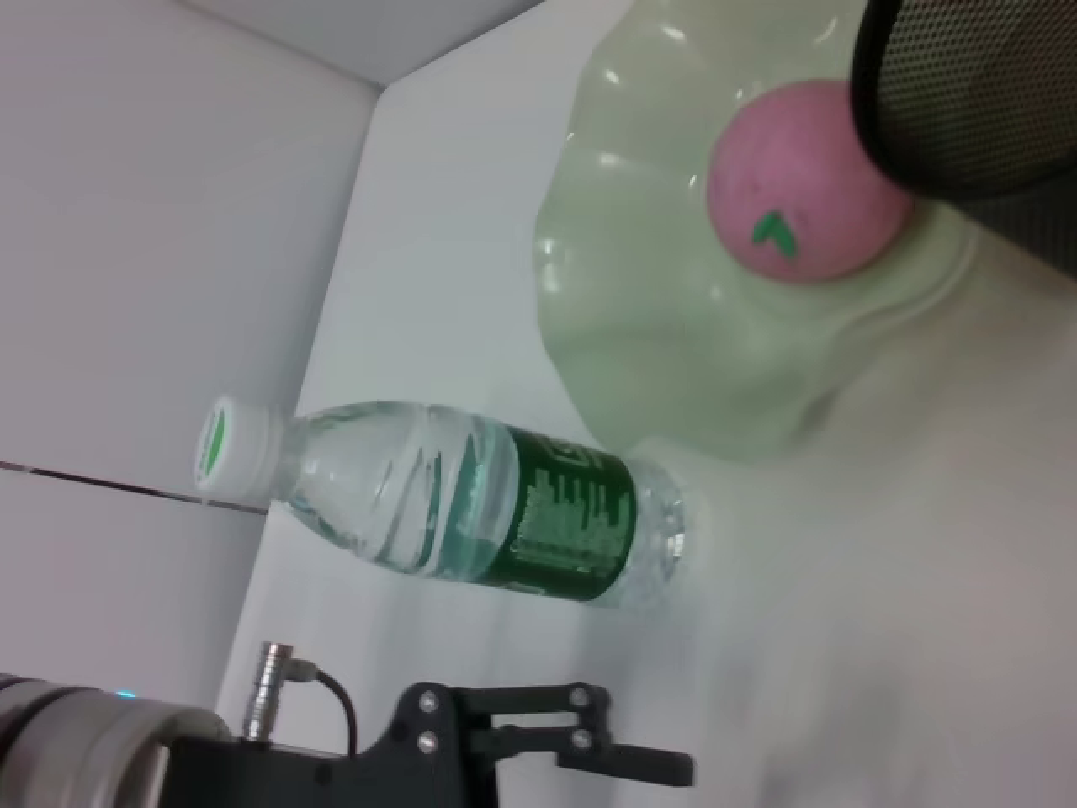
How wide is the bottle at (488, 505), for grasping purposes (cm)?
About 5.7 cm, judging by the image.
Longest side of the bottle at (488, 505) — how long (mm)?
Around 178 mm long.
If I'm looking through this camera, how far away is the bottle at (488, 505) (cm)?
Somewhere near 34.1 cm.
